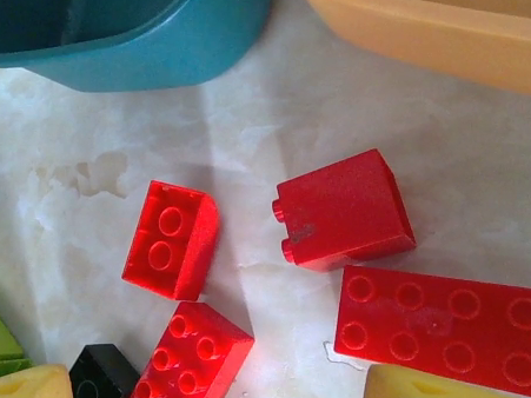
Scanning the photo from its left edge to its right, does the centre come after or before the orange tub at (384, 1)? before
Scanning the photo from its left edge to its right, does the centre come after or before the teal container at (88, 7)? after
